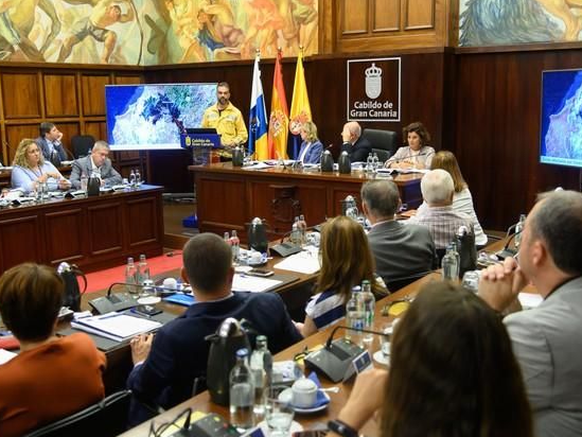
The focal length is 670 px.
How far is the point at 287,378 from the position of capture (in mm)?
2216

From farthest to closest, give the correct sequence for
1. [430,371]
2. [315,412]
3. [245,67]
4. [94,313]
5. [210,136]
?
[245,67] > [210,136] > [94,313] > [315,412] > [430,371]

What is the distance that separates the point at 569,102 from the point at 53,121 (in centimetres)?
760

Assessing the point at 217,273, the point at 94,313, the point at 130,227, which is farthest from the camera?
the point at 130,227

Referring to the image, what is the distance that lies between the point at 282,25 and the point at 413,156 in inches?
150

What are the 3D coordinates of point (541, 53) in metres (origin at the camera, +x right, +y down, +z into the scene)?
(2.95, -1.94, 7.90)

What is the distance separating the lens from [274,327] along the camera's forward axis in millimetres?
2585

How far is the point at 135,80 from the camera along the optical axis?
11.9 meters

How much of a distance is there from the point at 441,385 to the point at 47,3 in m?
10.7

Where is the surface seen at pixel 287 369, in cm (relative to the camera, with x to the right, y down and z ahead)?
(-1, 51, 228)

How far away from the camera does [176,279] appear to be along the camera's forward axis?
377 cm

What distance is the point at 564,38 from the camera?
7773 millimetres

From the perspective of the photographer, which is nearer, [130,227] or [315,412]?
[315,412]

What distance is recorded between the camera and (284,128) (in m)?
9.73

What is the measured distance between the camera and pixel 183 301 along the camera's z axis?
3.43 m

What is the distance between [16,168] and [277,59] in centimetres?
410

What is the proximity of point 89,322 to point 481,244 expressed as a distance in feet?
9.38

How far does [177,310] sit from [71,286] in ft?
1.77

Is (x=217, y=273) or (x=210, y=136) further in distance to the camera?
(x=210, y=136)

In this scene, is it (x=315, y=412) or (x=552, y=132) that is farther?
(x=552, y=132)

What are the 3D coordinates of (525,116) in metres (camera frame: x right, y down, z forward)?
(2.87, -1.25, 8.20)

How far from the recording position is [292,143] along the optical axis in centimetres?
1019

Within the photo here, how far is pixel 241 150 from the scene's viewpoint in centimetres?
819
